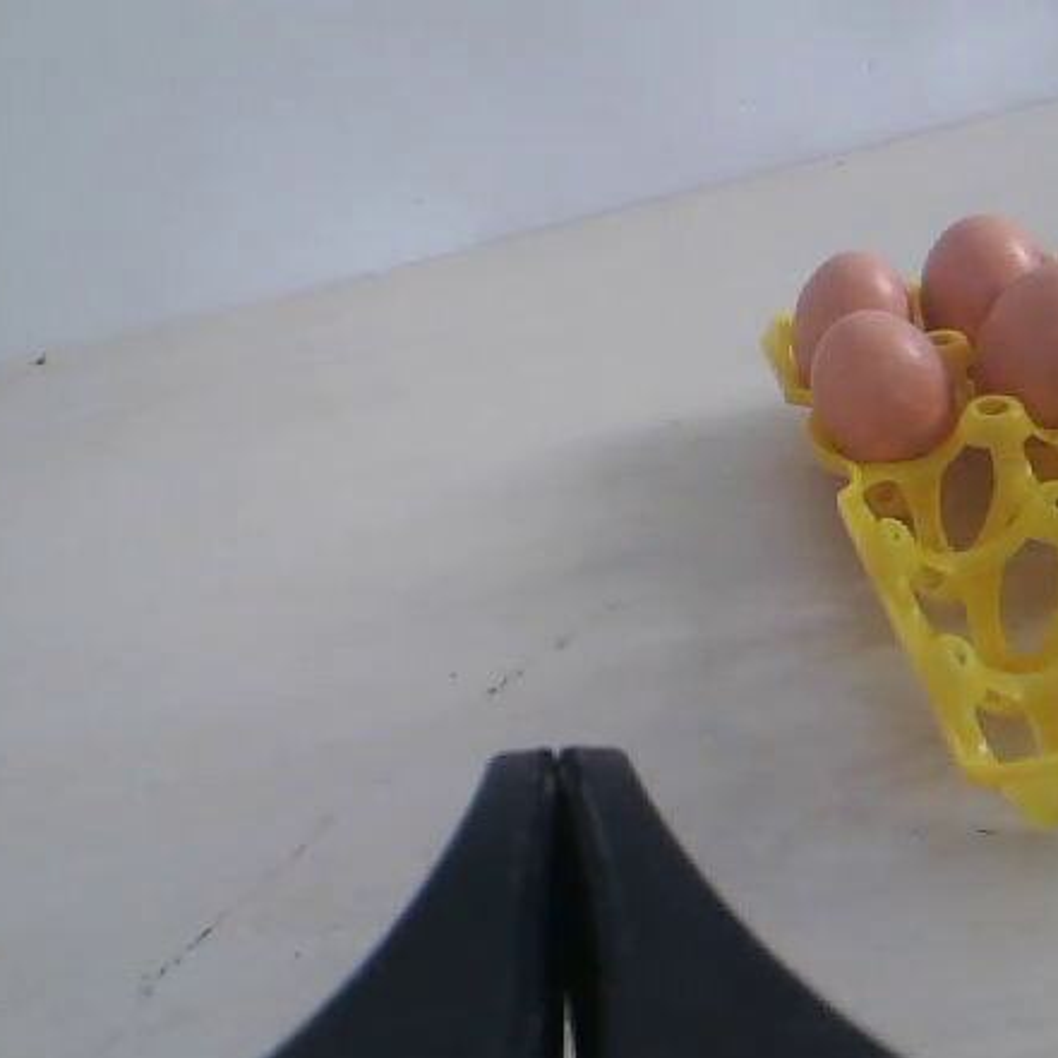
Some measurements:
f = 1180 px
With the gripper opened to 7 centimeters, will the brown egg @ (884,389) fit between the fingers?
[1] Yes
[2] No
[1] Yes
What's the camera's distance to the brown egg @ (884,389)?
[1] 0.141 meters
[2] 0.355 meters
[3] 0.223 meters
[2] 0.355 meters
